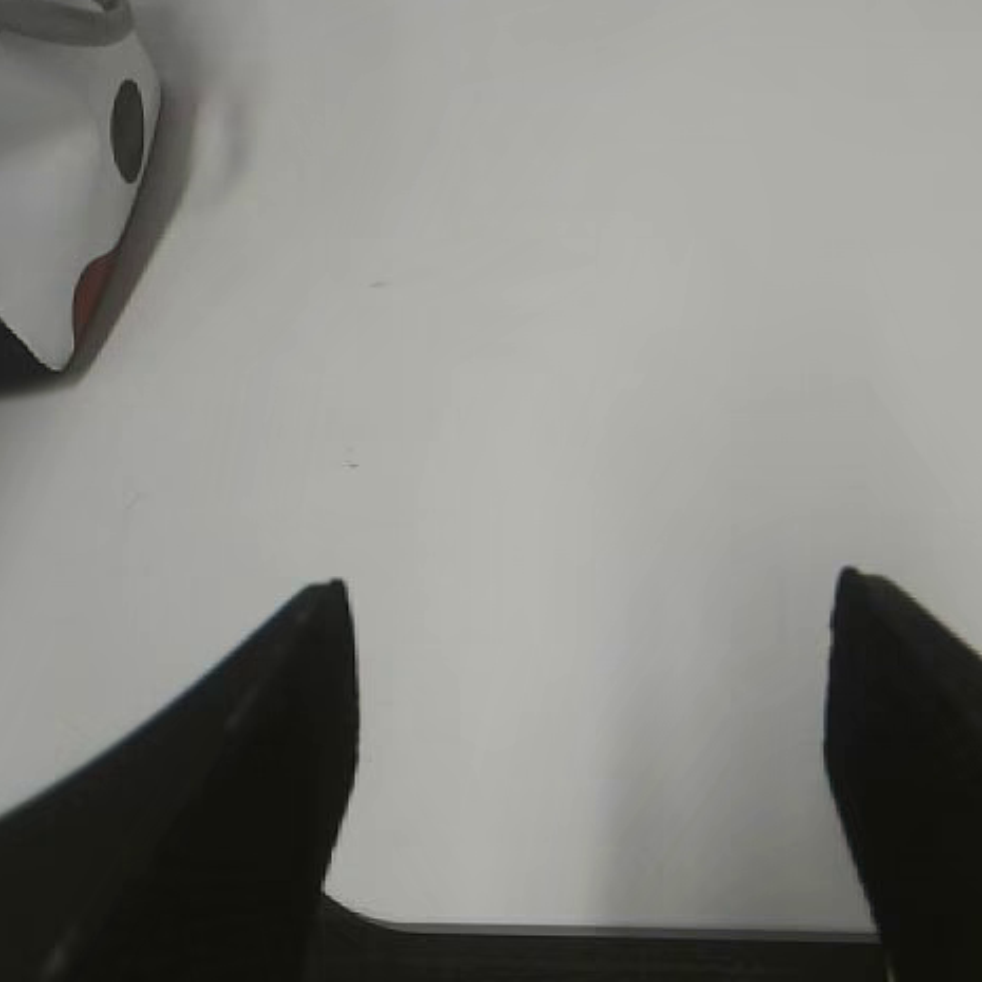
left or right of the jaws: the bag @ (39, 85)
Left
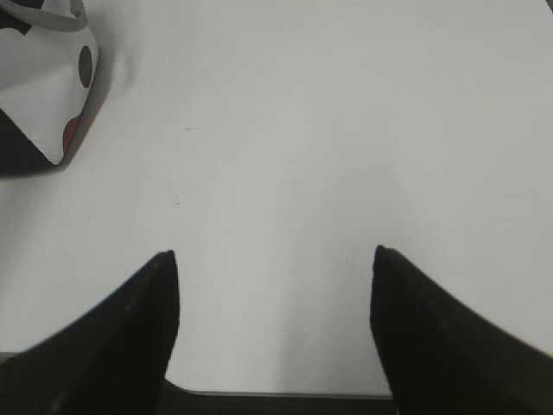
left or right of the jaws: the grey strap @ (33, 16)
Left
